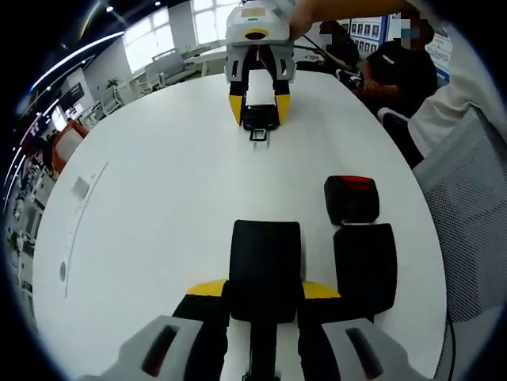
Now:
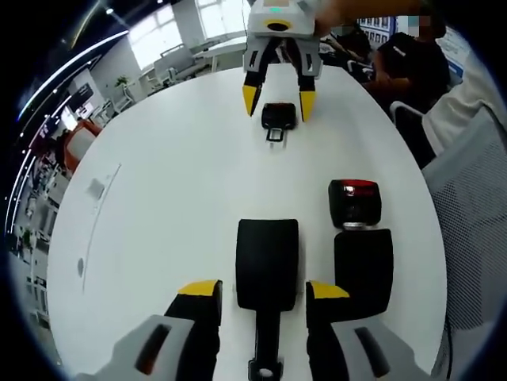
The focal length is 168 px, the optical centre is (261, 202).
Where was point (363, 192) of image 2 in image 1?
[360, 187]
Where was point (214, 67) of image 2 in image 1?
[204, 73]
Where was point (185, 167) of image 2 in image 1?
[171, 165]
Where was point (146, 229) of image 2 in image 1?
[129, 230]
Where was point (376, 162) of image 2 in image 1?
[369, 162]
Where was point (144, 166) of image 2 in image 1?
[129, 164]
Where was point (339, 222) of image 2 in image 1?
[337, 219]
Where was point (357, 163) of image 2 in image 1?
[350, 163]
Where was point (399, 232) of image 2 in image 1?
[395, 230]
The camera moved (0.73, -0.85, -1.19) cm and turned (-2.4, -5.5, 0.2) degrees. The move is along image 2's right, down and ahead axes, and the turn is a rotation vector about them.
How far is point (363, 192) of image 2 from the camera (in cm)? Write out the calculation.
In image 1: (360, 187)
Lens distortion: too large to triangulate
Estimated depth ≈ 13.2 cm
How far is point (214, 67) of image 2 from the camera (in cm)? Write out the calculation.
In image 1: (204, 73)
Lens distortion: too large to triangulate
Estimated depth ≈ 132.4 cm
